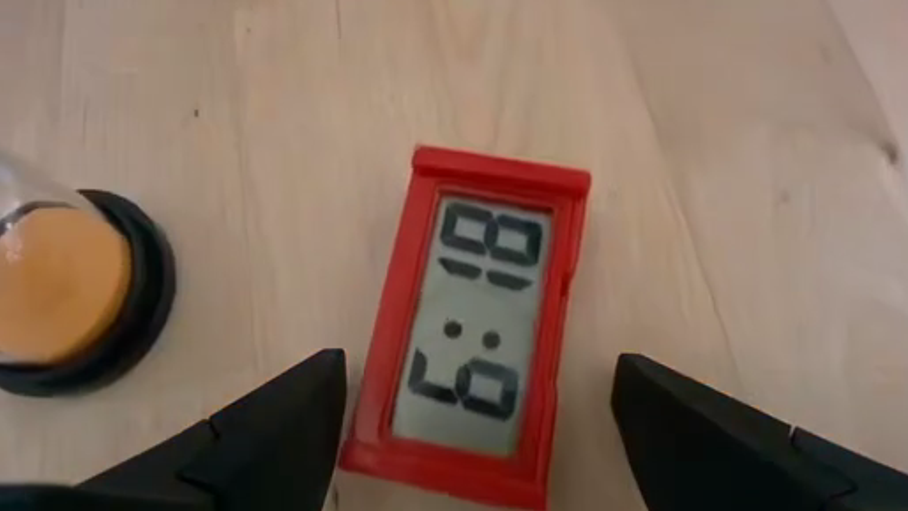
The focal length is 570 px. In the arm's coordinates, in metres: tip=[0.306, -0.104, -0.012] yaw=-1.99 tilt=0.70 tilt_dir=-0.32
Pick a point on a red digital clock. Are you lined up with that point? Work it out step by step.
Red digital clock: at (477, 327)
Where the gripper would land if it went straight down: (478, 375)
Offset right in the picture ≈ 0.000 m
Offset up in the picture ≈ 0.007 m
Picture right, in the arm's axes = (cos(yaw), sin(yaw)) = (cos(-1.99), sin(-1.99)) = (-0.407, -0.913)
Picture up, in the arm's axes = (-sin(yaw), cos(yaw)) = (0.913, -0.407)
Move = offset right · picture right + offset up · picture up = 0.000 · (-0.407, -0.913) + 0.007 · (0.913, -0.407) = (0.006, -0.003) m
New position = tip + move = (0.306, -0.104) + (0.006, -0.003) = (0.312, -0.107) m
Length of the move = √(0.006² + (-0.003)²) = 0.007 m
Lined up (within 0.02 m)? 0.007 < 0.02, so yes
